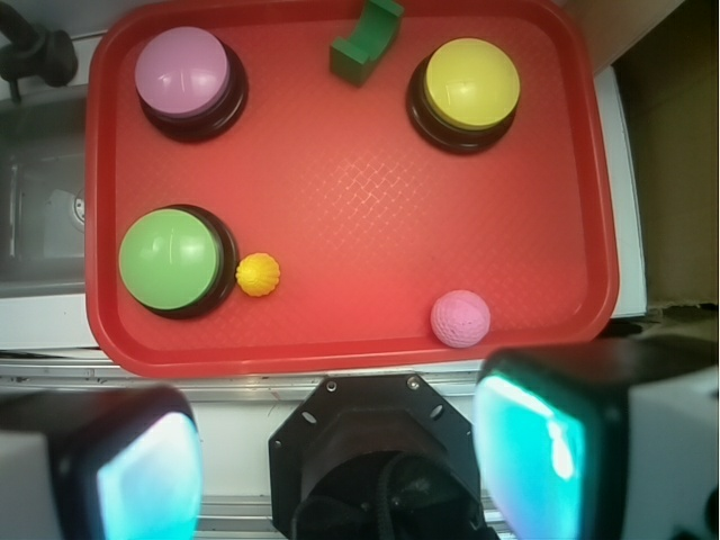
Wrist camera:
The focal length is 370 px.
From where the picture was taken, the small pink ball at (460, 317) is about 26.2 cm away.
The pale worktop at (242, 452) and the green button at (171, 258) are 16.1 cm apart.
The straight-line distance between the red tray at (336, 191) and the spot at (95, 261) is 19.6 cm.
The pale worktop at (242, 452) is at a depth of 28.8 cm.
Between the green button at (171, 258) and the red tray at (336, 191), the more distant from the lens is the red tray.
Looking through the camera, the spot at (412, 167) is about 29.7 cm away.
